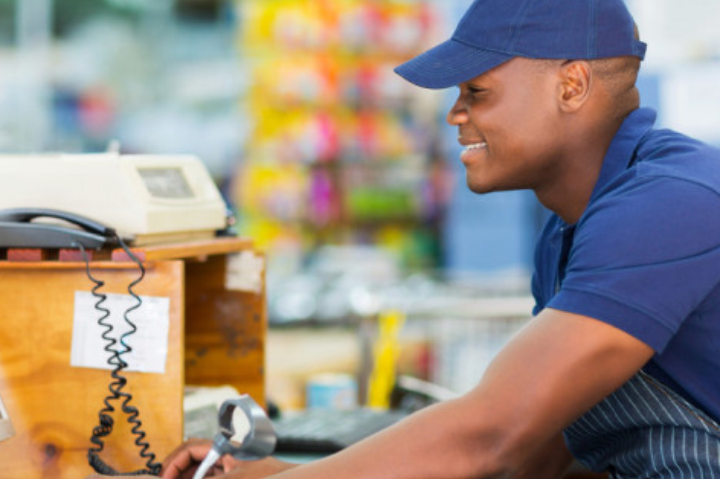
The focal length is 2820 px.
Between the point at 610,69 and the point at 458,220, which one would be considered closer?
the point at 610,69

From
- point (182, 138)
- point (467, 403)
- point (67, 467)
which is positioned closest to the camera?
point (467, 403)

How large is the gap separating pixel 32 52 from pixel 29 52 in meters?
0.05

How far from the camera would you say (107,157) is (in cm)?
488

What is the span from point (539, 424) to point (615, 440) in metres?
0.65

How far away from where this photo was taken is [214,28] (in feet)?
95.7

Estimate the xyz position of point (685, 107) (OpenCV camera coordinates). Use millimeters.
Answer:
(1379, -558, 11959)

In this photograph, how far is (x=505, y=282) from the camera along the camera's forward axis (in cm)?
1191

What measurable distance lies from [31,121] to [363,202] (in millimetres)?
10585

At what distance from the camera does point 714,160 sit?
3877mm

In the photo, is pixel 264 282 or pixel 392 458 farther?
pixel 264 282

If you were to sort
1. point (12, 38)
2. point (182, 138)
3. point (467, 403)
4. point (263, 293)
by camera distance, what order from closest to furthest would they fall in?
point (467, 403) → point (263, 293) → point (182, 138) → point (12, 38)

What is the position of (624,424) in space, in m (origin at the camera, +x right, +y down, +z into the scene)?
(0.38, 0.27, 4.07)

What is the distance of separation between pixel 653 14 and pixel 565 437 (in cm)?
770

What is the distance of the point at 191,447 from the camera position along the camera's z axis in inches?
168

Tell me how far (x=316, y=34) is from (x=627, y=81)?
10763mm

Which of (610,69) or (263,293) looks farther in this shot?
(263,293)

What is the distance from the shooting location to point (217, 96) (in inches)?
884

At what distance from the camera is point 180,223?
16.5 ft

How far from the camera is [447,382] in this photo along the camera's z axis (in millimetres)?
9404

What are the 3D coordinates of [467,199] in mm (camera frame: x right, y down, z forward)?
(489, -184, 12846)

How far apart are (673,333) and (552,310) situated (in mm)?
157

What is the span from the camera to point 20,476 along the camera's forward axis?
4.61 m
